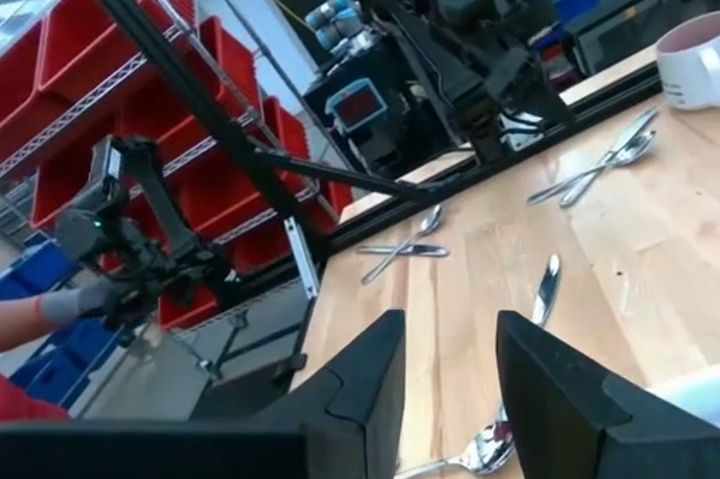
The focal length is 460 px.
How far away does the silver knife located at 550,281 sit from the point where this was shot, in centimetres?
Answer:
50.7 centimetres
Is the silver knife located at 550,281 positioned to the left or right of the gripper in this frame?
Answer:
right
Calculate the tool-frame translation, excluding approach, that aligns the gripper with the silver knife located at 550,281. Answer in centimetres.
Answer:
right by 14.6 centimetres and down by 15.6 centimetres
